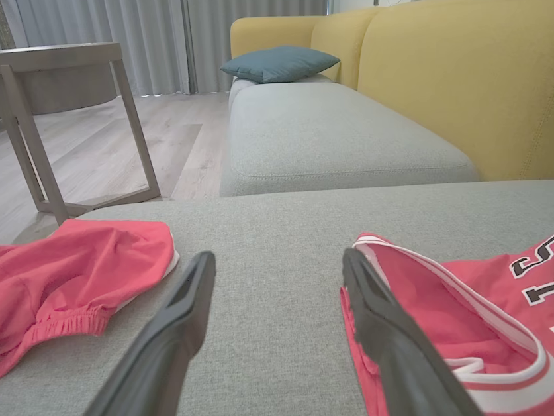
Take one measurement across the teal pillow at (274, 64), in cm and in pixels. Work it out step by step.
True span: about 63.8 cm
Endpoints: (221, 66), (338, 62)
Span in the image = sqrt((338 - 221)^2 + (66 - 62)^2) = 117 px
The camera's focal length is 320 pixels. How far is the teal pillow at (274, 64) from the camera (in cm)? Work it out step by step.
Distance from the camera = focal length * true span / span in the image = 320 * 63.8 / 117 = 174.5 cm
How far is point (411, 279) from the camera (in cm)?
25.0
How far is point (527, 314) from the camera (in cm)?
23.0
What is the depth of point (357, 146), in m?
0.716
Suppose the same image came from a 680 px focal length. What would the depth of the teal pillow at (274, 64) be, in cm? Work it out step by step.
Distance from the camera = focal length * true span / span in the image = 680 * 63.8 / 117 = 370.8 cm
